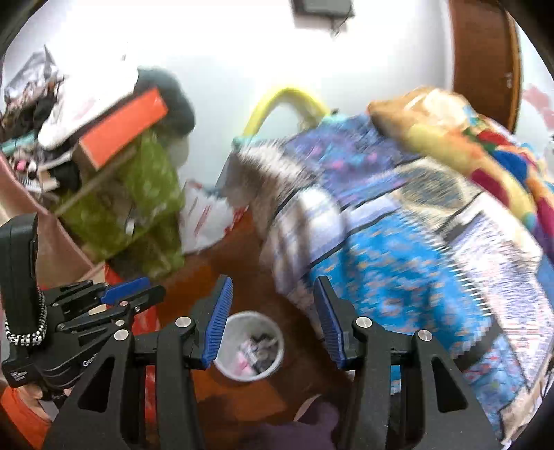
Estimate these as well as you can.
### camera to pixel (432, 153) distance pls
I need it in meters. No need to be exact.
0.43

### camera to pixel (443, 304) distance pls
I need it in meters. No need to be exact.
0.20

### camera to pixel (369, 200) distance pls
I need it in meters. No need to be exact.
0.34

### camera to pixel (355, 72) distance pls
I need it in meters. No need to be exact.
1.07

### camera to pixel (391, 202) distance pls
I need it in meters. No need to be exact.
0.33

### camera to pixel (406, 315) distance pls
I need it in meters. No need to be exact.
0.24

